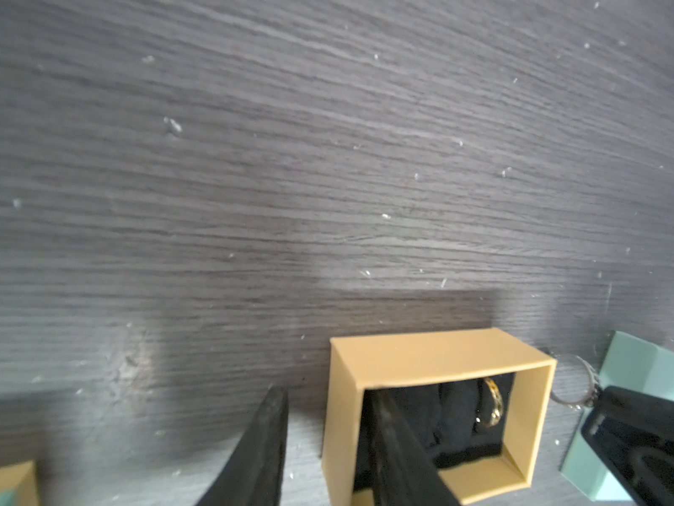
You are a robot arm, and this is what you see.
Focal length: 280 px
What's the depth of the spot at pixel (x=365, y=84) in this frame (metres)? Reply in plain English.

0.09 m.

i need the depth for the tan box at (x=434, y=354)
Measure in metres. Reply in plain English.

0.10 m.

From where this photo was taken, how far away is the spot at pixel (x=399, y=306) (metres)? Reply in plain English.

The depth is 0.11 m.

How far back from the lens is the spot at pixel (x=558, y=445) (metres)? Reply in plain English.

Close to 0.16 m.

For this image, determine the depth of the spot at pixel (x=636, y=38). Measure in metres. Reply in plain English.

It's 0.12 m away.

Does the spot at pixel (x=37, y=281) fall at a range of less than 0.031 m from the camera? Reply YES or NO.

NO

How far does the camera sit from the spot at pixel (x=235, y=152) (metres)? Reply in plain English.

Around 0.08 m.

